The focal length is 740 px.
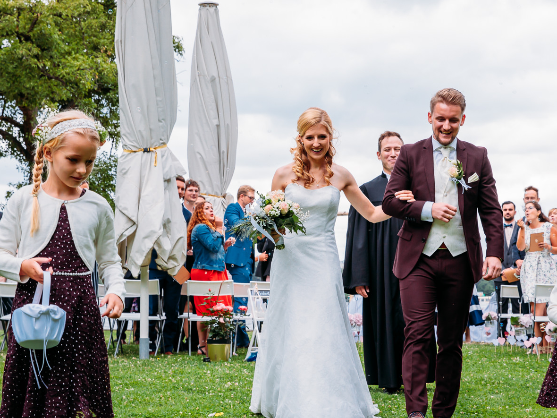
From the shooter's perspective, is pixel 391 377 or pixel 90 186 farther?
pixel 90 186

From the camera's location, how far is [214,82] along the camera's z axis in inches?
548

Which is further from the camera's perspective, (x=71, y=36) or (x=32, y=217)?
(x=71, y=36)

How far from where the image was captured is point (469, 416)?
5794 millimetres

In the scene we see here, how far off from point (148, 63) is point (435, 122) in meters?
5.55

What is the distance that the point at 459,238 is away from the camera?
5.19 m

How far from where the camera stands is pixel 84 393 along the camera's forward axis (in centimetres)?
320

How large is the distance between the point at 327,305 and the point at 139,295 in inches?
209

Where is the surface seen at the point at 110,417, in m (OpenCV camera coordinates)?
(-0.76, 0.94, 3.33)

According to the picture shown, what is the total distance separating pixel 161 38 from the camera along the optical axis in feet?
33.5

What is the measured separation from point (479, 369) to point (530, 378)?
0.86 m

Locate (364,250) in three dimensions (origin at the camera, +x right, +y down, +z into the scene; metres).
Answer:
(0.83, 0.40, 7.16)

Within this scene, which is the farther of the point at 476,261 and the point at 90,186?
the point at 90,186

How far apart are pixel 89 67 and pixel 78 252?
67.9 ft

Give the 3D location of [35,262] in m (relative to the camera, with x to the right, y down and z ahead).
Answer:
(-1.02, 0.23, 3.13)

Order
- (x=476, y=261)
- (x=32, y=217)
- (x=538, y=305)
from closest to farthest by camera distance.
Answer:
(x=32, y=217), (x=476, y=261), (x=538, y=305)

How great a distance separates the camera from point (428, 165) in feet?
17.6

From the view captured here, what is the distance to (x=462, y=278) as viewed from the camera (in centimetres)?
520

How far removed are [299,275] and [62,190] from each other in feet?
8.27

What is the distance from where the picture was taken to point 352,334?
225 inches

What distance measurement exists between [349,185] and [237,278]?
6271 mm

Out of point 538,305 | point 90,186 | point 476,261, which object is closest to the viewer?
point 476,261

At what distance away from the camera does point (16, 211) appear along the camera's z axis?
3.31 metres
